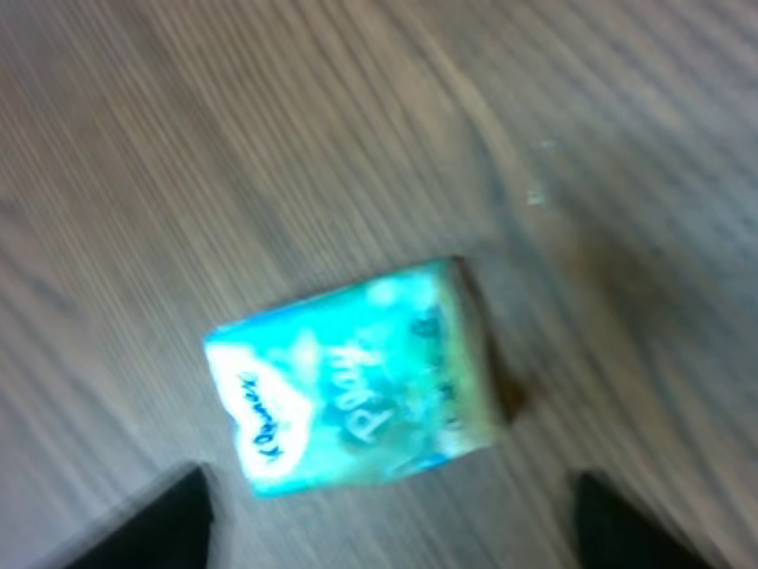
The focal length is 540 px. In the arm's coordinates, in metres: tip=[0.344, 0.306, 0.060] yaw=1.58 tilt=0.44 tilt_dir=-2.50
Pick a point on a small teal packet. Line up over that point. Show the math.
Small teal packet: at (350, 374)
Spot straight below the gripper: (451, 424)
Gap right in the picture ≈ -0.026 m
Gap up in the picture ≈ 0.011 m
Picture right, in the arm's axes = (cos(yaw), sin(yaw)) = (cos(1.58), sin(1.58)) = (-0.009, 1.000)
Picture up, in the arm's axes = (-sin(yaw), cos(yaw)) = (-1.000, -0.009)
Move = gap right × picture right + gap up × picture up = -0.026 × (-0.009, 1.000) + 0.011 × (-1.000, -0.009) = (-0.011, -0.026) m
New position = tip + move = (0.344, 0.306) + (-0.011, -0.026) = (0.333, 0.280) m
Length of the move = √((-0.011)² + (-0.026)²) = 0.028 m
Already lined up (within 0.02 m)? 0.028 ≥ 0.02, so no
